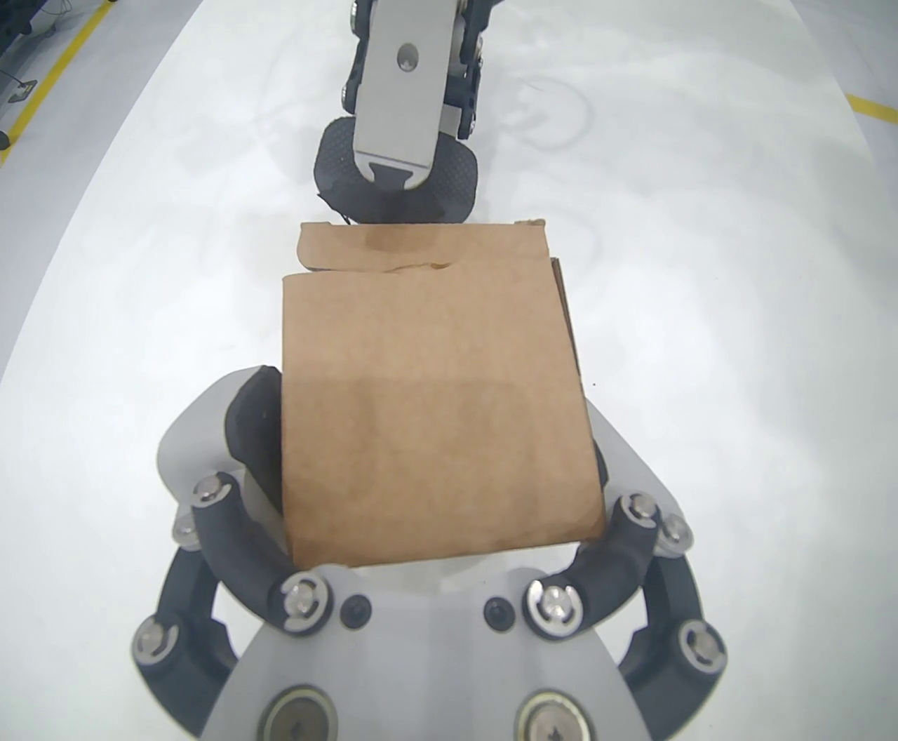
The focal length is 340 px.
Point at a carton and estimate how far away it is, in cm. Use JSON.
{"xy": [434, 407], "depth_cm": 8.9}
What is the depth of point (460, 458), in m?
0.087
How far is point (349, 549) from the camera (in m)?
0.081
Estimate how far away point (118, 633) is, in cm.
13.7
